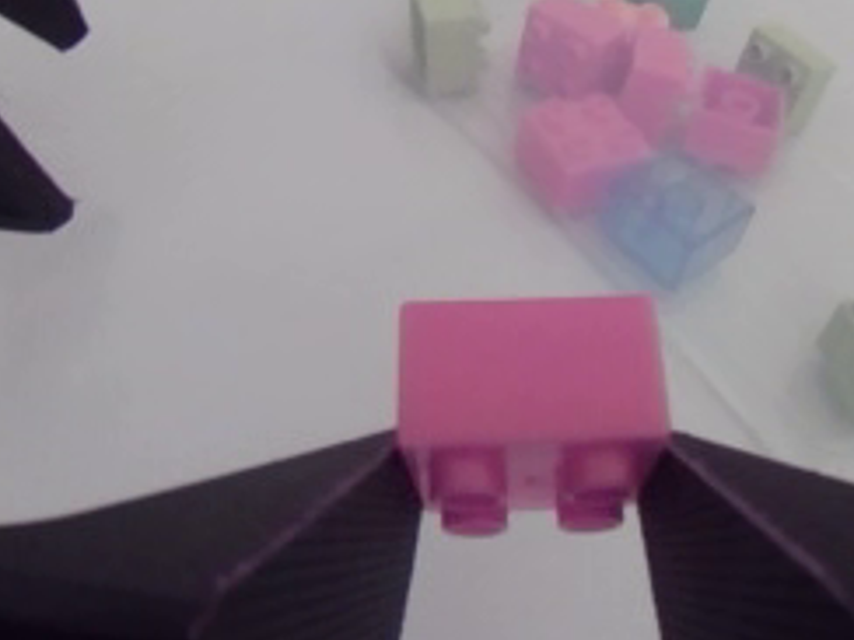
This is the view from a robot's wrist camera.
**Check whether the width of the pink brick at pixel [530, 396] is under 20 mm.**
nope

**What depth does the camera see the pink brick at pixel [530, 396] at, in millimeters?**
92 mm

